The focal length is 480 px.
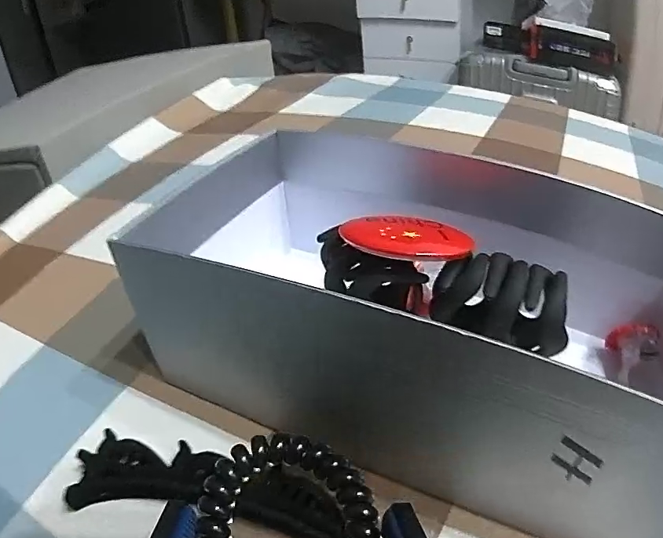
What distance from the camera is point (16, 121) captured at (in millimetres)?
471

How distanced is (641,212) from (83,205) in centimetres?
33.9

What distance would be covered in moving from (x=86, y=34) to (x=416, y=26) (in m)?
1.47

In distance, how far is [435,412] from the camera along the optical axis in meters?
0.11

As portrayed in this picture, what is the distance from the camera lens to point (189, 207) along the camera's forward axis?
0.547 feet

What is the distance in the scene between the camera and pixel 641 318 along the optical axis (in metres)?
0.16

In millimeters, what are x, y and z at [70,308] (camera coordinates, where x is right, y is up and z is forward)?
(-131, -15, 220)

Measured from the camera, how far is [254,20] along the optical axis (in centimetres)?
197.3

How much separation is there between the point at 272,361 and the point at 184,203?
2.72 inches

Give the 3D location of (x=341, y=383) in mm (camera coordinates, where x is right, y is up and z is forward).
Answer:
(3, -29, 120)

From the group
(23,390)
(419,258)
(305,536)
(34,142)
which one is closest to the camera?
(305,536)

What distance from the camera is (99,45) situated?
1902 millimetres

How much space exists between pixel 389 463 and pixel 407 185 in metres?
0.11

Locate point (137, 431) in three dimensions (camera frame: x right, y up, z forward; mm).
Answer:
(-69, -56, 154)

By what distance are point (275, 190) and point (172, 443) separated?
0.12 m

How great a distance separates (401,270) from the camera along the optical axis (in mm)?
143

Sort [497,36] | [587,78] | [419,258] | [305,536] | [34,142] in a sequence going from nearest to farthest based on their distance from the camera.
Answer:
[305,536]
[419,258]
[34,142]
[587,78]
[497,36]

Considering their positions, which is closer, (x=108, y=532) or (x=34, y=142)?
(x=108, y=532)

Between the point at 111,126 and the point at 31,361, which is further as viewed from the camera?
the point at 111,126

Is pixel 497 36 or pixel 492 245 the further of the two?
pixel 497 36

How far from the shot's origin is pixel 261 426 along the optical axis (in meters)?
0.15

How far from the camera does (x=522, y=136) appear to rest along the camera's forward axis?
37.5cm

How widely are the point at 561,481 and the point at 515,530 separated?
3.1cm
